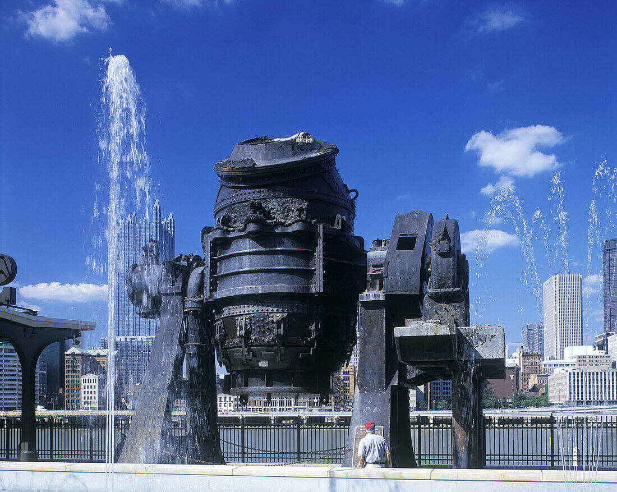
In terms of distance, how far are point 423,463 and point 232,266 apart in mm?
13232

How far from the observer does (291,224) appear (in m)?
12.6

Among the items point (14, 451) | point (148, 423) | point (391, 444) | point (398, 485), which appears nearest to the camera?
point (398, 485)

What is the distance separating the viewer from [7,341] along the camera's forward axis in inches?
670

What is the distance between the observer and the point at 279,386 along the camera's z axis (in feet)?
42.5

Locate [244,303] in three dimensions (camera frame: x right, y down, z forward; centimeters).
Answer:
(-117, 105, 1288)

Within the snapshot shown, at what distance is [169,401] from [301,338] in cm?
283

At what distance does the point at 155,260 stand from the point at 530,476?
8.97m

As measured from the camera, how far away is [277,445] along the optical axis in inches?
907

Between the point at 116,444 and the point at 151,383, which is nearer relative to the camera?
the point at 151,383

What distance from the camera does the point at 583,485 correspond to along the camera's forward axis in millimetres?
7926

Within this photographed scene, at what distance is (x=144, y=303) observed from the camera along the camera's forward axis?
14.6 metres

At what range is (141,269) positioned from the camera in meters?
14.6

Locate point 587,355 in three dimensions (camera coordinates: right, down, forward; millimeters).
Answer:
(30221, 11906, 76062)

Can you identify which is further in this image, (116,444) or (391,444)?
(116,444)

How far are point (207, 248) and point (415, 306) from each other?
4.10 m

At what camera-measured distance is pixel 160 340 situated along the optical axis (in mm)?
14070

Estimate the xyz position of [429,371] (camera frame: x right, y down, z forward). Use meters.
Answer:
(2.05, 2.12, 11.90)

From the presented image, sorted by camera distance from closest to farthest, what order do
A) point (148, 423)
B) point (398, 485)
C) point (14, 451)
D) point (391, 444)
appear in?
1. point (398, 485)
2. point (391, 444)
3. point (148, 423)
4. point (14, 451)

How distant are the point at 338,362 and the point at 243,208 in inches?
135

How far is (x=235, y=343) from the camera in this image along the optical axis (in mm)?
12930

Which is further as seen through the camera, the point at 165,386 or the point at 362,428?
the point at 165,386

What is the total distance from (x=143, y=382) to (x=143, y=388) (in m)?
0.16
